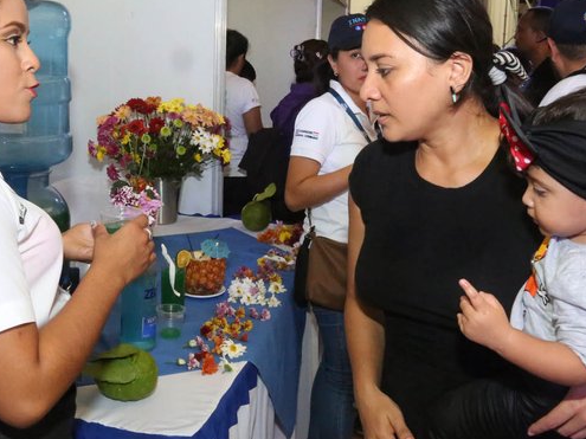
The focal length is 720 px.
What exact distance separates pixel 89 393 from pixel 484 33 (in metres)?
1.21

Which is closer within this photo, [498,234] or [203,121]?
[498,234]

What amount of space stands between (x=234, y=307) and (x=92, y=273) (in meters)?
1.29

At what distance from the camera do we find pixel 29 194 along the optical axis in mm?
2474

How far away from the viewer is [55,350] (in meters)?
0.99

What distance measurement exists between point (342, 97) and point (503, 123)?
1.24 m

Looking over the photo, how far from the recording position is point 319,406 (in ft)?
7.70

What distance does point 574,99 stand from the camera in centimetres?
126

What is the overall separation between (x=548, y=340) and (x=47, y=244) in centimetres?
86

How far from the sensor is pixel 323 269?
2309mm

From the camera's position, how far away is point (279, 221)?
3.39 m

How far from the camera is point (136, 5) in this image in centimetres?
357

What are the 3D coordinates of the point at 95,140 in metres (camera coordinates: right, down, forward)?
(-1.03, -0.41, 3.66)

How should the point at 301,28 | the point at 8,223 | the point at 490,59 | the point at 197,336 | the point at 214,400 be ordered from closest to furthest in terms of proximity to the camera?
1. the point at 8,223
2. the point at 490,59
3. the point at 214,400
4. the point at 197,336
5. the point at 301,28

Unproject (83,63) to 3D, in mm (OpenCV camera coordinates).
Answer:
(-1082, -807, 3621)

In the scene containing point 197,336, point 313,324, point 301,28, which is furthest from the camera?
point 301,28

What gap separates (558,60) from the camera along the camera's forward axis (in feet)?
9.45

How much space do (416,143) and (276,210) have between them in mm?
1909

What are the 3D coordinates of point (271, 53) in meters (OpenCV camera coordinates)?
(-0.22, -1.67, 7.18)

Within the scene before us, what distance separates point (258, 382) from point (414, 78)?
103 cm

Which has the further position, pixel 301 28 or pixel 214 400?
pixel 301 28

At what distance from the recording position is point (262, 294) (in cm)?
247

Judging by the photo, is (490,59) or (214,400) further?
(214,400)
